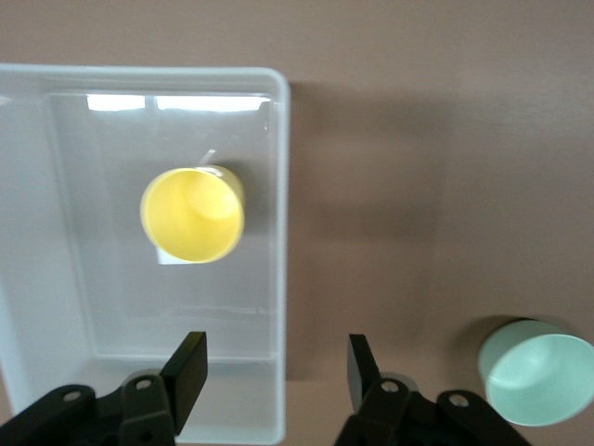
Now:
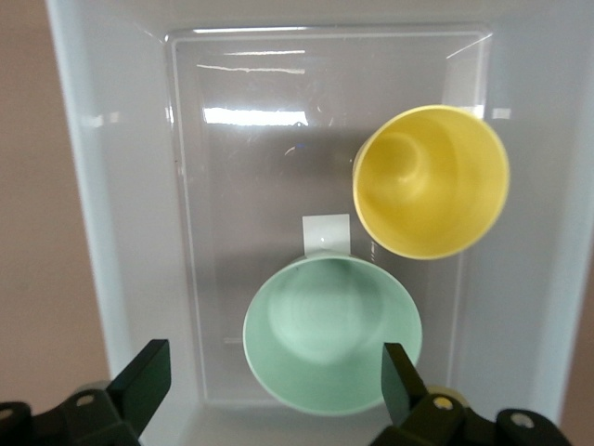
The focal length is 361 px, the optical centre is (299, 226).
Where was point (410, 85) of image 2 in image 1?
[225, 132]
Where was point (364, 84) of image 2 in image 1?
[191, 130]
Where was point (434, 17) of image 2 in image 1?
[233, 87]
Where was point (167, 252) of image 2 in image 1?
[52, 247]
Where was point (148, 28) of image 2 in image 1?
[19, 90]
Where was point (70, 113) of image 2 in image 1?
out of view
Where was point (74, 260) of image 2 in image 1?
out of view
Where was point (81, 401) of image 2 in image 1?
on the gripper
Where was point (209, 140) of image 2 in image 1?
[81, 167]
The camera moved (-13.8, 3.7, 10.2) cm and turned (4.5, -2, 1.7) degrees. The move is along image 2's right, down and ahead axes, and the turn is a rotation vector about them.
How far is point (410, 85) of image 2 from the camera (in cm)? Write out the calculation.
Same point in image 1: (225, 132)
Lens distortion: small
Without the rotation = (225, 132) rotated by (-4.5, 2, -1.7) degrees = (237, 164)
Parallax in x = 237 - 410 = -173 px
Pixels from centre = 237 - 299 = -62 px
Depth = (focal length * move right - pixels from centre * move ahead) / parallax = (361 * (-13.8) - (-62) * 10.2) / (-173) = (-4981.8 - (-632.4)) / (-173) = -4349.4 / (-173) = 25.1 cm
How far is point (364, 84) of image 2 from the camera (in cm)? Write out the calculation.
Same point in image 1: (191, 130)
Lens distortion: small
Without the rotation = (191, 130) rotated by (-4.5, 2, -1.7) degrees = (204, 164)
Parallax in x = 204 - 364 = -160 px
Pixels from centre = 204 - 299 = -95 px
Depth = (focal length * move right - pixels from centre * move ahead) / parallax = (361 * (-13.8) - (-95) * 10.2) / (-160) = (-4981.8 - (-969)) / (-160) = -4012.8 / (-160) = 25.1 cm
